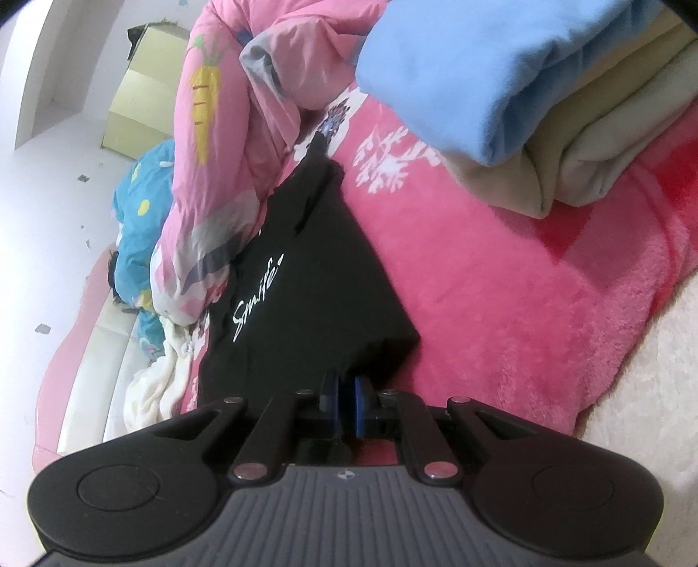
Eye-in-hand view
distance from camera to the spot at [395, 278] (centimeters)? approx. 20.4 centimeters
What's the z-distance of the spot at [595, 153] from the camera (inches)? approx. 3.4 inches
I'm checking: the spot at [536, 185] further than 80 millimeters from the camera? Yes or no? yes
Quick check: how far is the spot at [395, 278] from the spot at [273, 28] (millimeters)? approx. 577 millimeters
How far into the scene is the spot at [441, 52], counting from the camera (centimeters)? approx. 8.8 centimeters
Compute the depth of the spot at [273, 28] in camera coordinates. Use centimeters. approx. 44.4 centimeters
